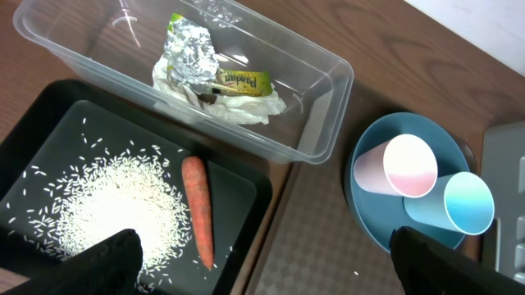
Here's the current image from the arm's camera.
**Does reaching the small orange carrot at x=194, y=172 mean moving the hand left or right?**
left

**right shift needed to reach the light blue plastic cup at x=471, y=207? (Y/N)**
Y

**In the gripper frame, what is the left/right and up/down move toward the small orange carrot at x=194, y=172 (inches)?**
left: 3.2 inches, down: 3.5 inches

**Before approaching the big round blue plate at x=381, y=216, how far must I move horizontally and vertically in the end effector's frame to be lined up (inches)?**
right: 6.7 inches, down: 7.4 inches

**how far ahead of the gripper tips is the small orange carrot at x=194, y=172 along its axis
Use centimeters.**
19.4 centimeters

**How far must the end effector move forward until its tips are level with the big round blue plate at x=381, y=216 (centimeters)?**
23.2 centimeters

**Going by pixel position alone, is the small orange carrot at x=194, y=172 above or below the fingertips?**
above

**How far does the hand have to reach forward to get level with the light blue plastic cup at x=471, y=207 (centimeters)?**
20.6 centimeters

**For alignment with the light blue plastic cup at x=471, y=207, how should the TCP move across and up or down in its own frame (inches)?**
right: 10.7 inches, down: 5.9 inches

